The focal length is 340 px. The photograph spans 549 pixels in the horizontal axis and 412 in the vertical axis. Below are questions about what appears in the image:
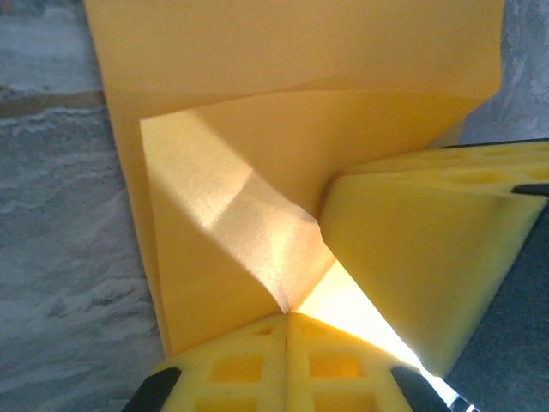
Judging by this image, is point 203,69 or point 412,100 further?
point 412,100

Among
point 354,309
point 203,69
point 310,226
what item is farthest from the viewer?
point 354,309

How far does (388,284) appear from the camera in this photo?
6.5cm

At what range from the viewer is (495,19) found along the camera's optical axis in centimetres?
8.8

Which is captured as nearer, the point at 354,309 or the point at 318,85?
the point at 318,85

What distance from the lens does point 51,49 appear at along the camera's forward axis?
40mm

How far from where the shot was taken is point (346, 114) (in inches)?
2.79

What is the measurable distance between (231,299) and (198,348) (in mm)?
12

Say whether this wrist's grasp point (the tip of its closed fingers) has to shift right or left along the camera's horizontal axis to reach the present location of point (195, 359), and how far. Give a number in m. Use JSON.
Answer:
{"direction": "left", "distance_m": 0.018}

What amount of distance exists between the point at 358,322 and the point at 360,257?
5.8cm

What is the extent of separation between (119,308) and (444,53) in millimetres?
93

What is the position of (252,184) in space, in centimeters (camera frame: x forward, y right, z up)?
(6.6, -0.5, 0.4)

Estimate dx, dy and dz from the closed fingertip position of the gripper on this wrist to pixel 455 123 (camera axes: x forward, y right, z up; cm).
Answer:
(0.5, 5.1, 5.9)

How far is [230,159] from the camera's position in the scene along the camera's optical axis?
60 mm

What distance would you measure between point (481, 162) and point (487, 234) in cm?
2.7

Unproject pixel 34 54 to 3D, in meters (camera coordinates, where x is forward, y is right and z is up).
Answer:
(0.040, -0.029, 0.018)

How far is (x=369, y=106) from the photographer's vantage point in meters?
0.074

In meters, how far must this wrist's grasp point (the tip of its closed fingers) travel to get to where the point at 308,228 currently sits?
0.032

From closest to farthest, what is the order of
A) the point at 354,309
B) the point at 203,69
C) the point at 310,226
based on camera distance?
the point at 203,69
the point at 310,226
the point at 354,309

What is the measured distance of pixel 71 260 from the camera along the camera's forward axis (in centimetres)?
5.2

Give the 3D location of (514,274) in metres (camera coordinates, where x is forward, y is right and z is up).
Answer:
(0.050, 0.036, -0.010)

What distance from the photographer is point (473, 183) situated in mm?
63

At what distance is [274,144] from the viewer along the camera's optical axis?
0.064 metres

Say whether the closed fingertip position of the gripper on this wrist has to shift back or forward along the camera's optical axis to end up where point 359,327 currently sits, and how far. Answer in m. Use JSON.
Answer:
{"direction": "forward", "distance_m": 0.027}

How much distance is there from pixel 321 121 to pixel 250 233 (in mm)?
27

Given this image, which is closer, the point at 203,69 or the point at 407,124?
the point at 203,69

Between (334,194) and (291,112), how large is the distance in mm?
22
